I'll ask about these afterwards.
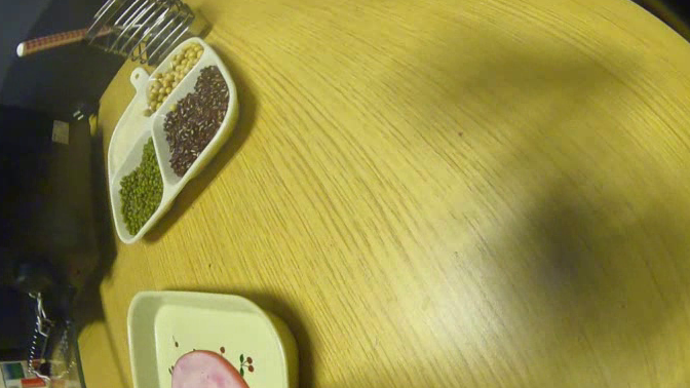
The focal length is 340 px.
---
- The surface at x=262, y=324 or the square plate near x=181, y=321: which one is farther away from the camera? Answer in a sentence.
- The square plate near x=181, y=321 is the farther one.
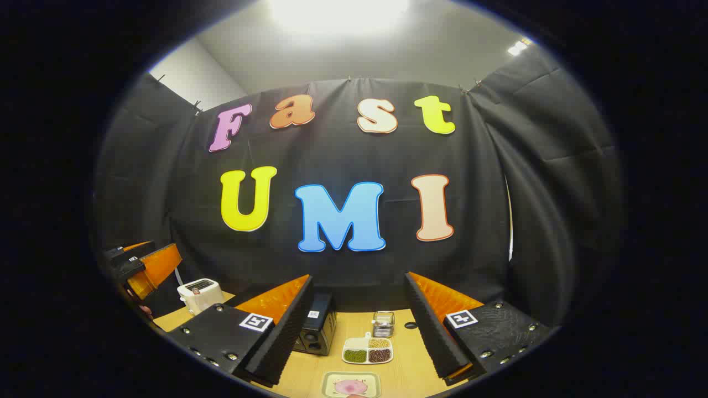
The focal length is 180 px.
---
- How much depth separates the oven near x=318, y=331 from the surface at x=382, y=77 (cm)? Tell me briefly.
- About 39.8 centimetres further away.
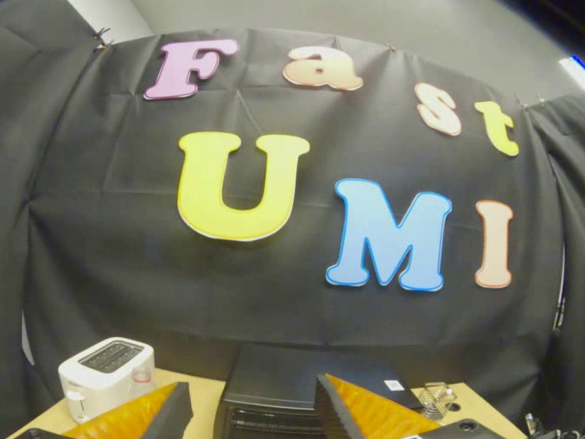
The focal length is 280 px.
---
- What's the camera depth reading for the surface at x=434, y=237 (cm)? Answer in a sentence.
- The surface at x=434, y=237 sits about 72.3 centimetres away.
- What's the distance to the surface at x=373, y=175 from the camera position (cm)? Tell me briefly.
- Estimated at 73.9 centimetres.
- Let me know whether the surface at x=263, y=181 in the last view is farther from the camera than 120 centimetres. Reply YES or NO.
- NO
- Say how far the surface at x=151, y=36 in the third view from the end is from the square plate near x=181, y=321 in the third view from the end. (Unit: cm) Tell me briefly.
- Estimated: 27.5 centimetres.
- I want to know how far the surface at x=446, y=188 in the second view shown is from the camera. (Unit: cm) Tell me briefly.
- 62.9 centimetres or so.
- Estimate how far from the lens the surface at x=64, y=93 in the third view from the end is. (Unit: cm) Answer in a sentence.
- I'd estimate 34.2 centimetres.
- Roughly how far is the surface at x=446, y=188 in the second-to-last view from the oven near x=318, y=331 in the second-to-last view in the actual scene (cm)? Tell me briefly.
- Approximately 69.8 centimetres.
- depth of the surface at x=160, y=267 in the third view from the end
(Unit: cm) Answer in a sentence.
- It's 19.6 centimetres away.
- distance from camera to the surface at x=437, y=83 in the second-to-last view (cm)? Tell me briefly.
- Roughly 68.3 centimetres from the viewpoint.
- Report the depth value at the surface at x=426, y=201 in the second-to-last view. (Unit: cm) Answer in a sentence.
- The surface at x=426, y=201 in the second-to-last view sits about 63.2 centimetres away.
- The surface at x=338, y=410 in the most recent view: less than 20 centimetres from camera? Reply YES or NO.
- YES
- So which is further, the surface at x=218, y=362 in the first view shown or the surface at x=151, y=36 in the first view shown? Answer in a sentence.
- My answer is the surface at x=151, y=36 in the first view shown.
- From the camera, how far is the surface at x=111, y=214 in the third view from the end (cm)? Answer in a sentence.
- The depth is 26.3 centimetres.
